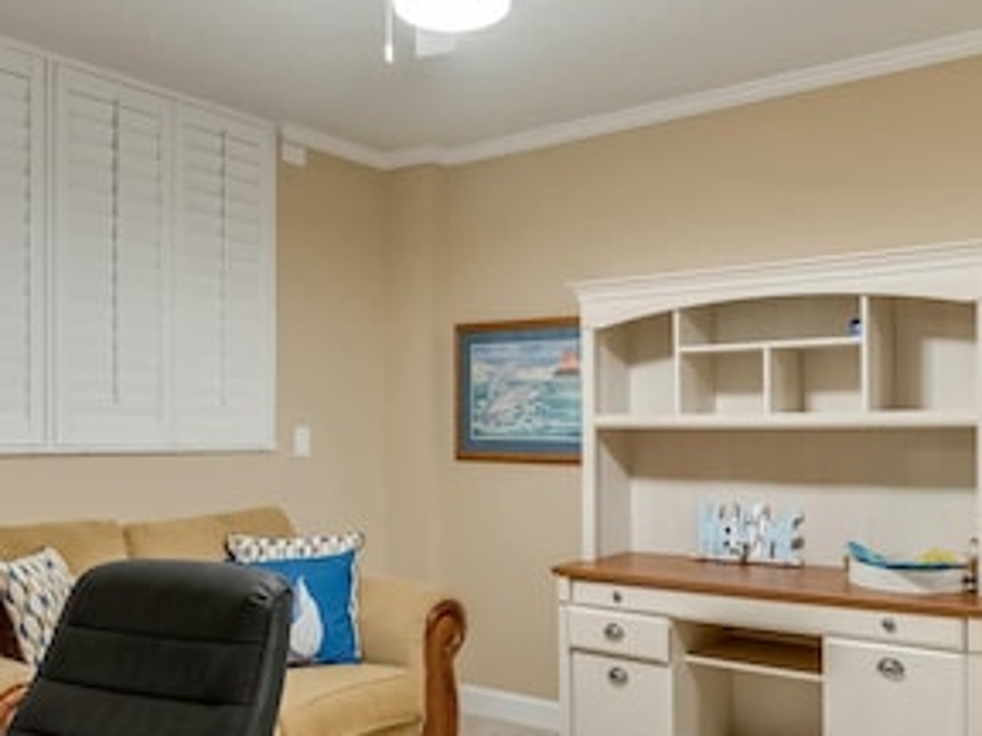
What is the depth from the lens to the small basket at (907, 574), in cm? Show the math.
Opposite edges: (846, 574), (965, 581)
True size across the line of sight ≈ 34.4 cm
Apparent size = sqrt((965 - 846)^2 + (581 - 574)^2) = 119 px
Focal length ≈ 1030 px
Depth = focal length * true size / apparent size = 1030 * 34.4 / 119 = 297.7 cm
